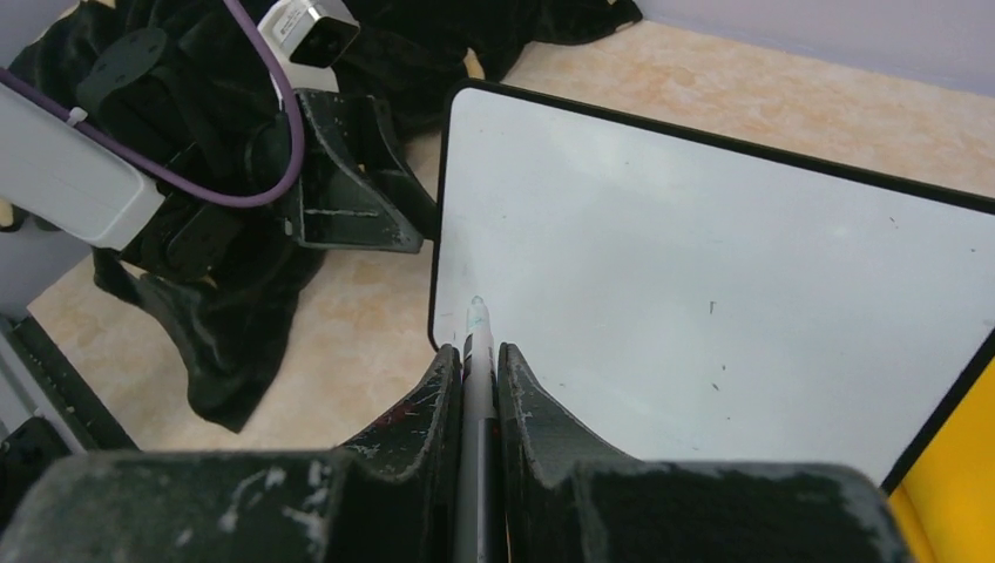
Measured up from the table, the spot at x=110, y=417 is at 0.0 cm.
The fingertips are 24.8 cm off the table.
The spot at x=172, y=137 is 19.7 cm above the table.
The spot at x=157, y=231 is 16.0 cm above the table.
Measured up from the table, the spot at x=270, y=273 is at 4.8 cm.
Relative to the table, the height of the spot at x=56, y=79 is 20.1 cm.
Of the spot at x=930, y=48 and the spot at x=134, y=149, the spot at x=930, y=48 is lower.
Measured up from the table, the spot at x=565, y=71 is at 0.0 cm.
